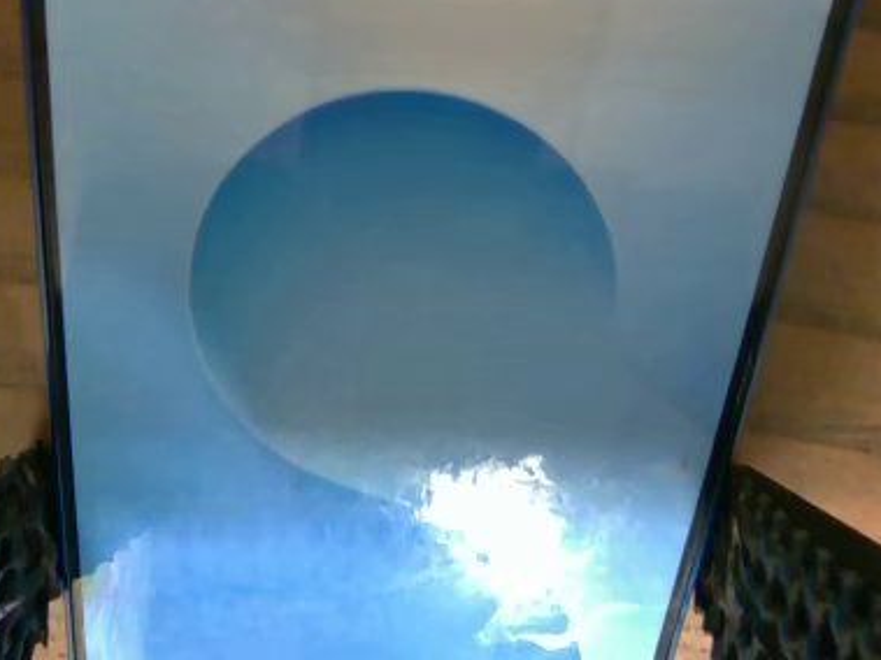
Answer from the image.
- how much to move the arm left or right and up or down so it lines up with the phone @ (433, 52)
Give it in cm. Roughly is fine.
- right: 1 cm; up: 6 cm
